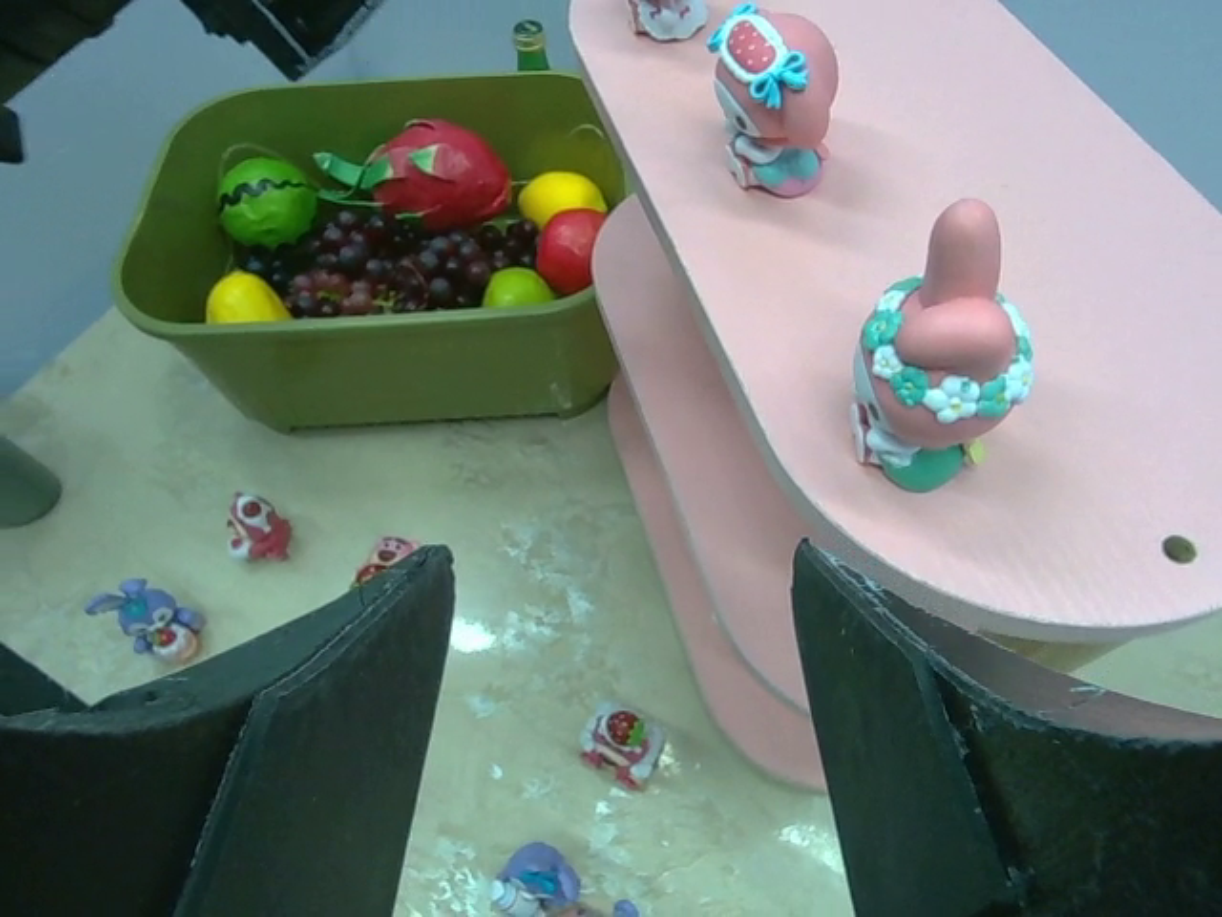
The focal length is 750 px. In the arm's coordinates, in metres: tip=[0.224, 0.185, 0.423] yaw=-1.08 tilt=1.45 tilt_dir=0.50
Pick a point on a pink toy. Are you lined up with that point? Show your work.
Pink toy: pixel (778, 67)
Going straight down, the gripper lands at: (650, 836)
Offset right in the picture ≈ 0.049 m
Offset up in the picture ≈ 0.164 m
Picture right, in the arm's axes = (cos(yaw), sin(yaw)) = (cos(-1.08), sin(-1.08)) = (0.471, -0.882)
Picture up, in the arm's axes = (-sin(yaw), cos(yaw)) = (0.882, 0.471)
Move = offset right · picture right + offset up · picture up = 0.049 · (0.471, -0.882) + 0.164 · (0.882, 0.471) = (0.168, 0.034) m
Target = tip + move = (0.224, 0.185) + (0.168, 0.034) = (0.392, 0.219) m
Length of the move = √(0.168² + 0.034²) = 0.171 m
Lined up (within 0.02 m)? 0.171 ≥ 0.02, so no
